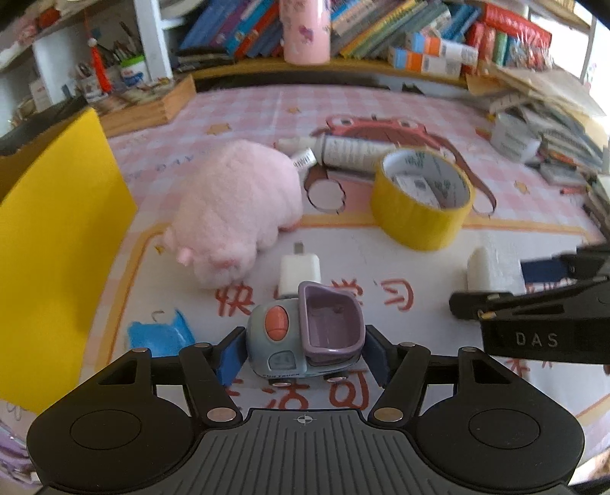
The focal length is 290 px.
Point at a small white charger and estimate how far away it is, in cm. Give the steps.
Position in the image: (299, 272)
Opposite edges: (280, 270), (320, 270)
Span in pixels = 320 − 280 = 40 px
True span ≈ 2.4 cm
Depth = focal length × true span / span in pixels = 290 × 2.4 / 40 = 17.4 cm
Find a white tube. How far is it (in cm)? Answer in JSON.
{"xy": [343, 150], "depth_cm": 25.1}
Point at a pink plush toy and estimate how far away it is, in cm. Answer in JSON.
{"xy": [236, 205], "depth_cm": 15.5}
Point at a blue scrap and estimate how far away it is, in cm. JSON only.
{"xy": [160, 335], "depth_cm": 14.4}
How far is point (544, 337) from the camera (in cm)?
8.0
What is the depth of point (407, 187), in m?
0.23
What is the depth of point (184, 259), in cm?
14.8
